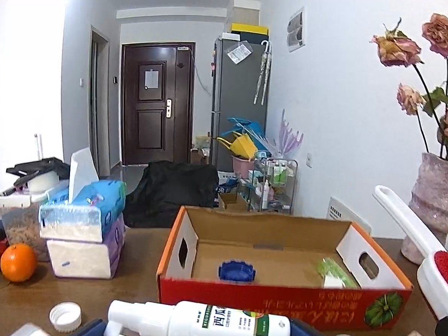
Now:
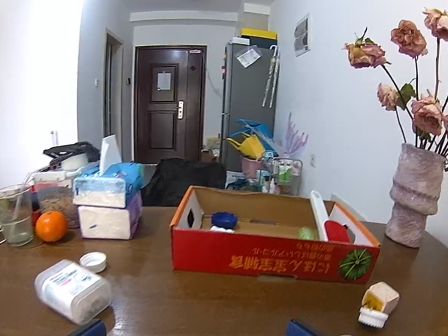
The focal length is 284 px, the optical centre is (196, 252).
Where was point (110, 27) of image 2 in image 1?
[95, 24]
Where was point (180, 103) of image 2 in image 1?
[168, 101]
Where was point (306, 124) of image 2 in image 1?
[301, 122]
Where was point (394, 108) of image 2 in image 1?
[415, 112]
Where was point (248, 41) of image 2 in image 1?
[238, 37]
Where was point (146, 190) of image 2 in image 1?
[133, 197]
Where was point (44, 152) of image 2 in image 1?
[8, 170]
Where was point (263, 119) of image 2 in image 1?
[255, 116]
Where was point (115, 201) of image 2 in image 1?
[89, 234]
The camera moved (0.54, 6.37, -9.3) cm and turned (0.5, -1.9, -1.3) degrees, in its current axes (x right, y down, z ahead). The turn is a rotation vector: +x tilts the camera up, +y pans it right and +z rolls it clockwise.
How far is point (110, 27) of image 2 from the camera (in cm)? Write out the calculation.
Match in image 1: (95, 24)
Lens distortion: too large to triangulate
Depth by eye ≈ 258.5 cm
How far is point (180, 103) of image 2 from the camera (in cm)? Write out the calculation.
Match in image 1: (168, 101)
Lens distortion: too large to triangulate
Depth by eye ≈ 416.1 cm
